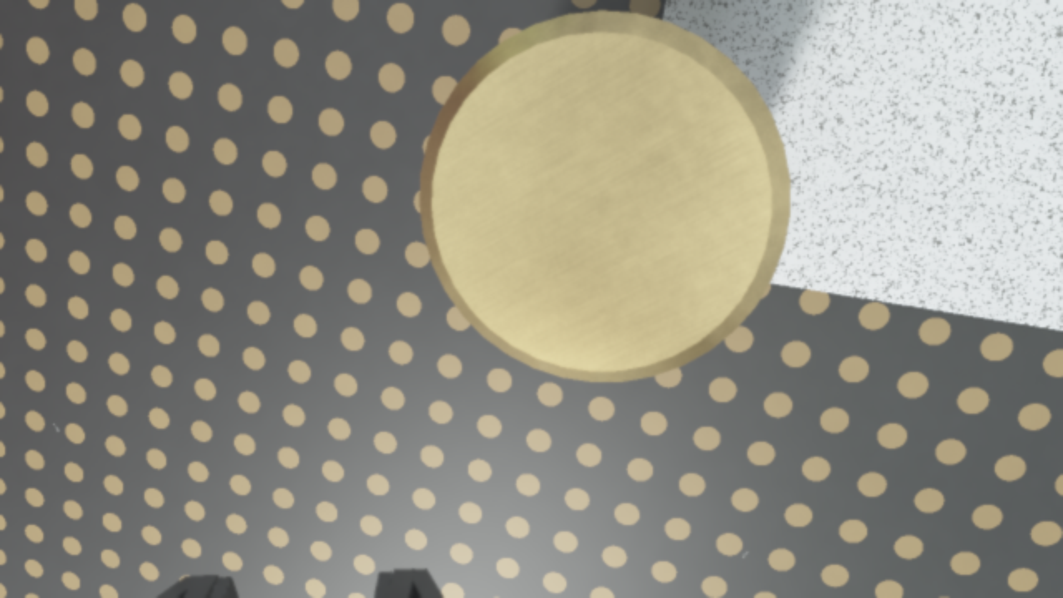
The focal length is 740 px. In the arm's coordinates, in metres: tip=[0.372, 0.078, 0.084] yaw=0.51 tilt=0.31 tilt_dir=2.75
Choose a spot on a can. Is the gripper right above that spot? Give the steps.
Can: at (605, 196)
Going straight down, the gripper lands at: (550, 262)
Offset right in the image ≈ 0.030 m
Offset up in the image ≈ 0.038 m
Image right, in the arm's axes = (cos(yaw), sin(yaw)) = (cos(0.51), sin(0.51)) = (0.873, 0.488)
Image up, in the arm's axes = (-sin(yaw), cos(yaw)) = (-0.488, 0.873)
Move = offset right × image right + offset up × image up = 0.030 × (0.873, 0.488) + 0.038 × (-0.488, 0.873) = (0.008, 0.048) m
New position = tip + move = (0.372, 0.078) + (0.008, 0.048) = (0.380, 0.126) m
Distance to move = √(0.008² + 0.048²) = 0.049 m
Lined up (within 0.02 m)? 0.049 ≥ 0.02, so no
